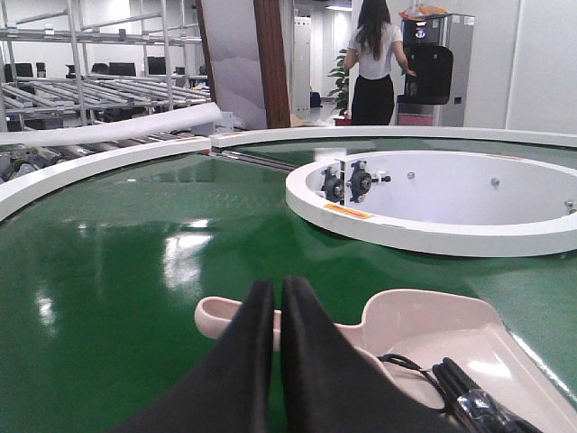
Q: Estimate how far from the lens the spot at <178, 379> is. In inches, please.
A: 14.8in
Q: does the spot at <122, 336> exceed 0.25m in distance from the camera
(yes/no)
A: yes
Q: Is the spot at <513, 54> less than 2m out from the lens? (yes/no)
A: no
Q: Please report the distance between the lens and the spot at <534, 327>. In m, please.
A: 0.443m
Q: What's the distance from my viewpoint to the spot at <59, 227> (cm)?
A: 72.1cm
